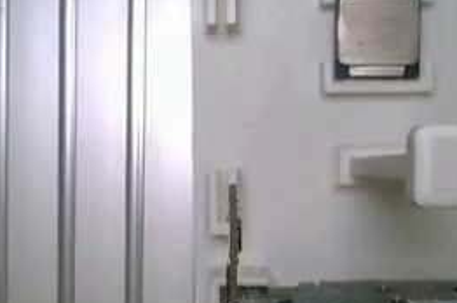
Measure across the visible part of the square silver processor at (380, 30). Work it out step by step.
True size: about 4.2 cm
Endpoints: (337, 30), (419, 30)
Size in the image = 419 - 337 = 82 px
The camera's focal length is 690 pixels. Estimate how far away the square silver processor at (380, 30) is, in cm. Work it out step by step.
Distance = focal length * true size / size in the image = 690 * 4.2 / 82 = 35.3 cm
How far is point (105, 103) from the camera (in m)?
0.391
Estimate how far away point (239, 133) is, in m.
0.379
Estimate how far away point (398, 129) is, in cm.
37.2
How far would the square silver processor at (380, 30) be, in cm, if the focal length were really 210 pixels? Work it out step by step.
Distance = focal length * true size / size in the image = 210 * 4.2 / 82 = 10.8 cm
